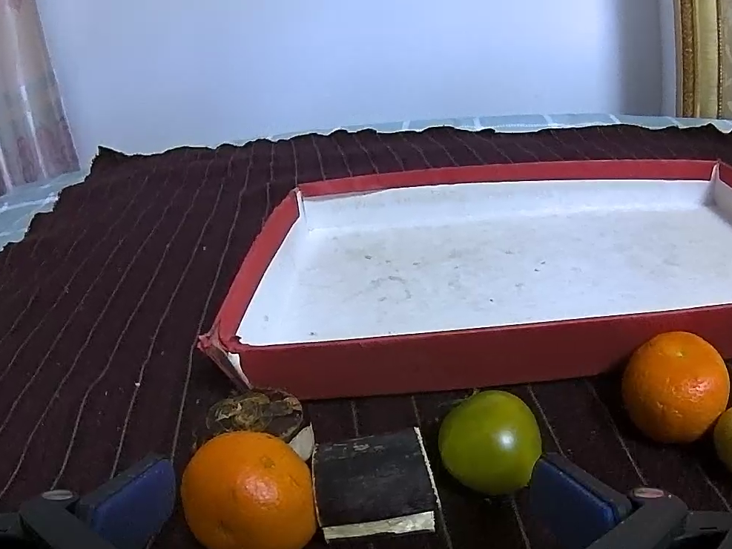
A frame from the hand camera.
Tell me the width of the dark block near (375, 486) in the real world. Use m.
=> 0.034
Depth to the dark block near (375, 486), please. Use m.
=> 0.151
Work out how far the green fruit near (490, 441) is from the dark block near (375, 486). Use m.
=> 0.039
